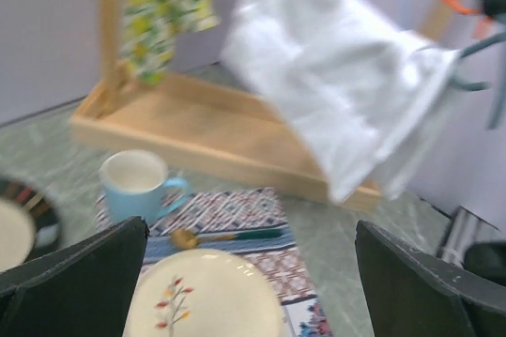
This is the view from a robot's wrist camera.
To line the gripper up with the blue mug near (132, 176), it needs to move 18.9 cm left.
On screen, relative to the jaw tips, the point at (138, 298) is lower.
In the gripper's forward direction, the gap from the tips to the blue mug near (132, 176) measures 26.5 cm.
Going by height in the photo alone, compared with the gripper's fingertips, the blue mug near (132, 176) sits higher.
